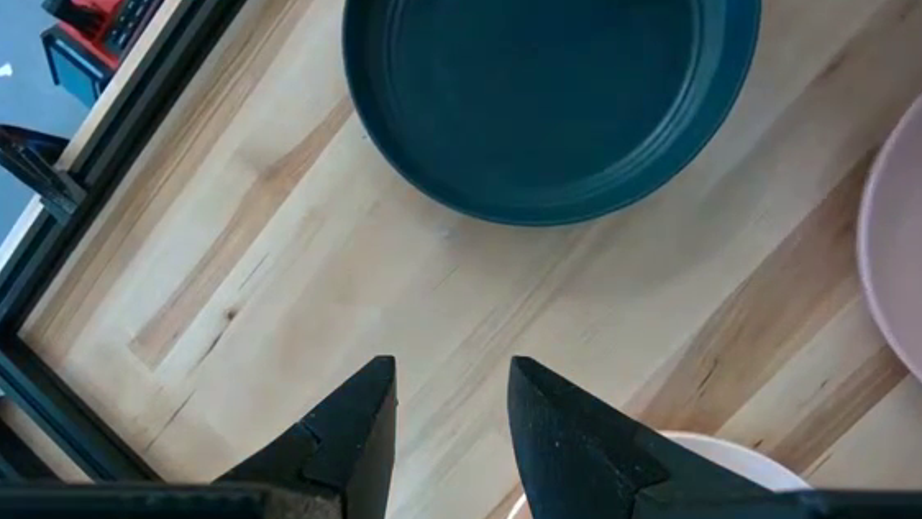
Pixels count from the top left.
How far off is the pink plate located at (896,199) from whoever took this picture, in meters?
Answer:
0.261 m.
What direction, left or right, puts the gripper in line with the pink plate located at (896,199)?
Answer:
right
